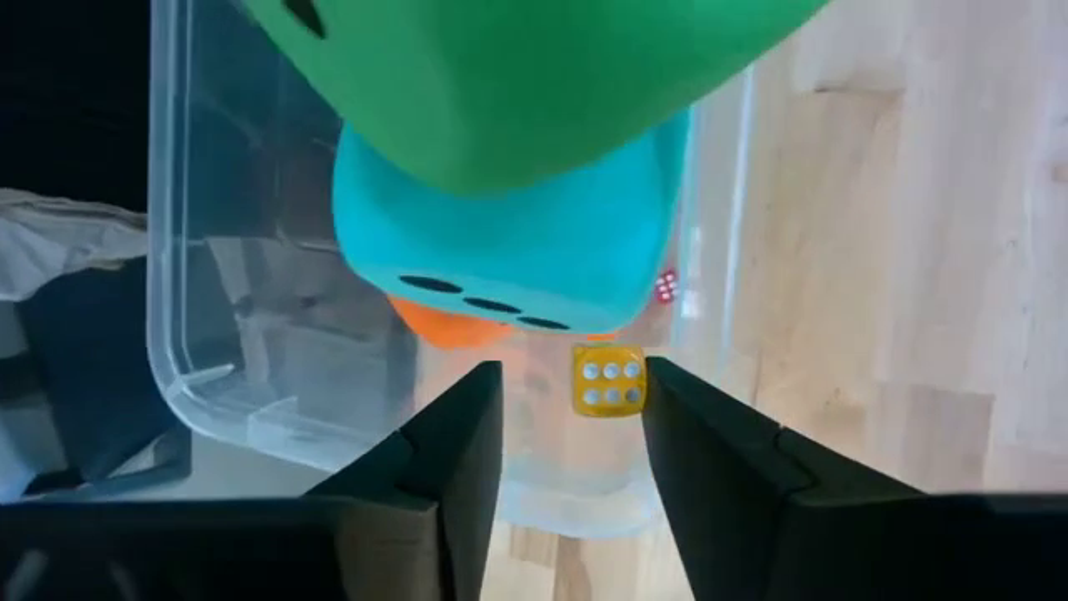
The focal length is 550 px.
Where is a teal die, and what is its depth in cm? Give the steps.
Position in the image: (536, 257)
Edge pixels: (338, 235), (673, 222)
Apparent span = √((673 − 338)² + (235 − 222)²) = 335 px
Real span ≈ 8.0 cm
Depth = focal length × real span ÷ apparent span = 550 × 8.0 ÷ 335 = 13.1 cm
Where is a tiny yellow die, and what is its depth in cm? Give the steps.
Position in the image: (609, 364)
Edge pixels: (609, 344), (609, 416)
Apparent span = 416 − 344 = 72 px
Real span ≈ 1.4 cm
Depth = focal length × real span ÷ apparent span = 550 × 1.4 ÷ 72 = 10.7 cm
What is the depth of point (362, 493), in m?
0.059
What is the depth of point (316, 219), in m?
0.237
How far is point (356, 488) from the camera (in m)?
0.060
